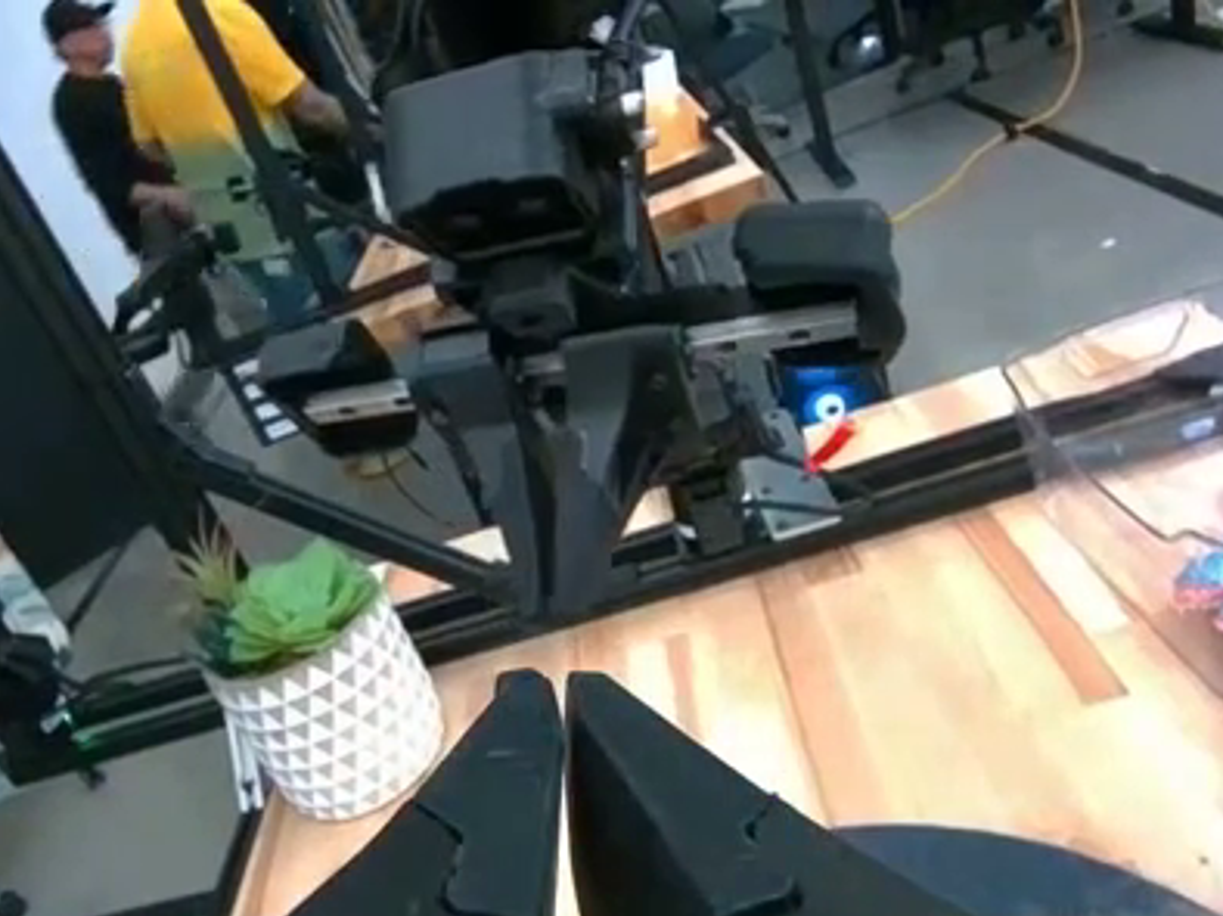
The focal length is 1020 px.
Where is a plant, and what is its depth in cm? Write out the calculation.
Pixel: (262, 619)
Edges: (190, 605), (367, 605)
Size in the image = 367 − 190 = 177 px
Actual size ≈ 11.9 cm
Depth = focal length × actual size ÷ size in the image = 1020 × 11.9 ÷ 177 = 68.6 cm
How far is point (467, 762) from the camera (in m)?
0.081
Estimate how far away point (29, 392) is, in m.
3.229
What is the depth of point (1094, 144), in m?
3.312
